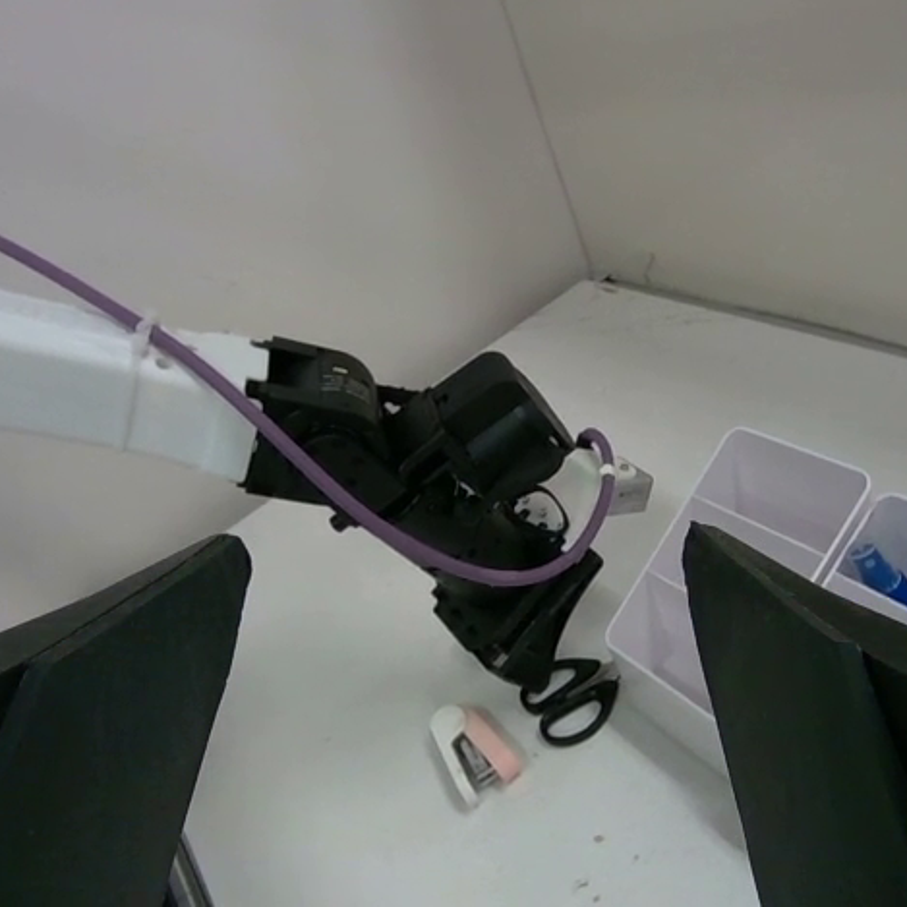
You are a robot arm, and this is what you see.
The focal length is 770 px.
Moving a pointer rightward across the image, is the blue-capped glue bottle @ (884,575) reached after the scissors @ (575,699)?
yes

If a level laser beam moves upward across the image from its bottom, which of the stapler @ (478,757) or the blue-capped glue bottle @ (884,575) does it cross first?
the stapler

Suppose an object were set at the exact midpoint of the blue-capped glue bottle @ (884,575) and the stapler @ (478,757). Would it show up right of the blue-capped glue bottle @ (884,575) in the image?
no

